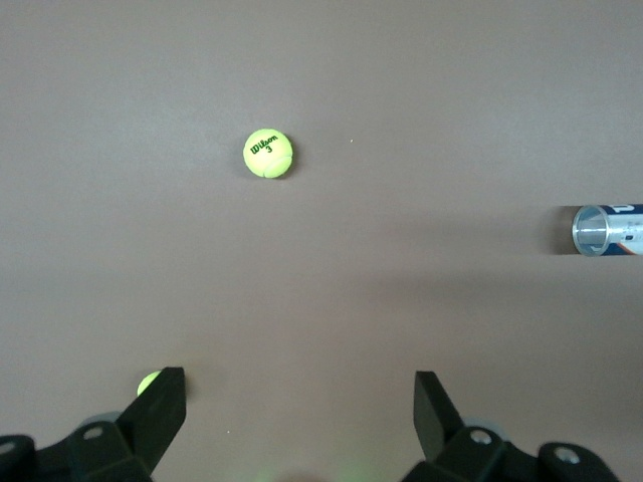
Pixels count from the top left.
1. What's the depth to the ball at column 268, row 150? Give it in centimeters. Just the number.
52.7
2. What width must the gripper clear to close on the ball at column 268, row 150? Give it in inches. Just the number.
2.7
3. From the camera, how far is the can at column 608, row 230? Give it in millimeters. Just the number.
543
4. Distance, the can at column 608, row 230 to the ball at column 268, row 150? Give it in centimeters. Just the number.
48.7
